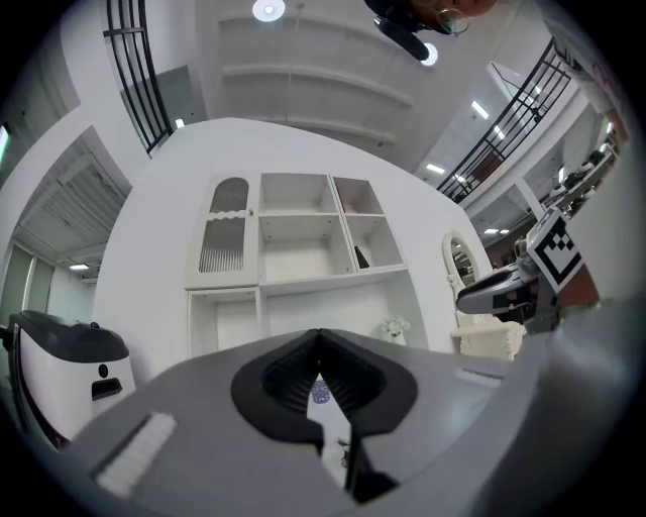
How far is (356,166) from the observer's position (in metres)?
1.43

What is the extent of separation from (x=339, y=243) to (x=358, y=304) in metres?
0.37

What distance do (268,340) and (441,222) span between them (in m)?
1.93

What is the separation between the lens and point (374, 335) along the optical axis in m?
0.77

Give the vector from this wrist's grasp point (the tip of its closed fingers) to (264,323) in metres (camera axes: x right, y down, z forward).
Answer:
(-0.220, 0.220, 0.445)

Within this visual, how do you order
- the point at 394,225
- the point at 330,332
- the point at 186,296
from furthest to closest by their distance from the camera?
the point at 394,225
the point at 186,296
the point at 330,332

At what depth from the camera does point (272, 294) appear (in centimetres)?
71.5

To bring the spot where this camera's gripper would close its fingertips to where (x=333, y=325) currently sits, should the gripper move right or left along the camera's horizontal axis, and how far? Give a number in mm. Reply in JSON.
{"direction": "right", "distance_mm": 72}

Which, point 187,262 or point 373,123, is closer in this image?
point 187,262

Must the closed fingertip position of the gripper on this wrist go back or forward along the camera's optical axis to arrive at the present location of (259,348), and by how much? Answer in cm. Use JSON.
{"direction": "back", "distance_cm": 3.2}

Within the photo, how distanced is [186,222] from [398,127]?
5.79 meters

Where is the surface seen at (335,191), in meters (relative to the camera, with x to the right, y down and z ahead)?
(0.096, -0.358, 0.815)

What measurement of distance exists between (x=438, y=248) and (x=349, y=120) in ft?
15.77

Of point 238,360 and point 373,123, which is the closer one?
point 238,360

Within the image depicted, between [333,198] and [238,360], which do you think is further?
[333,198]

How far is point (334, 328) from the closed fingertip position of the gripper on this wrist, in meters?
0.73

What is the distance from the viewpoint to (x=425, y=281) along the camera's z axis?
0.99 m

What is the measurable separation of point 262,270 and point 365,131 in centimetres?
551.5

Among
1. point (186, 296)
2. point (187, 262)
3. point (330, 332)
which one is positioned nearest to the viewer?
point (330, 332)

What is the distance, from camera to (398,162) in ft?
14.98

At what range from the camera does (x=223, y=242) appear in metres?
0.56

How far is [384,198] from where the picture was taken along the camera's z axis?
1280 millimetres

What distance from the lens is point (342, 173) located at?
1314 mm

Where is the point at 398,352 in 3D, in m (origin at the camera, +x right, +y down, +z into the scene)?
(0.044, 0.054, 0.069)

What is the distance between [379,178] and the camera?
1.41 m

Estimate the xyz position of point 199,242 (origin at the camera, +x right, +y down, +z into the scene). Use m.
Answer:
(-0.491, -0.050, 0.534)

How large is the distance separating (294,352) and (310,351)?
0.02 meters
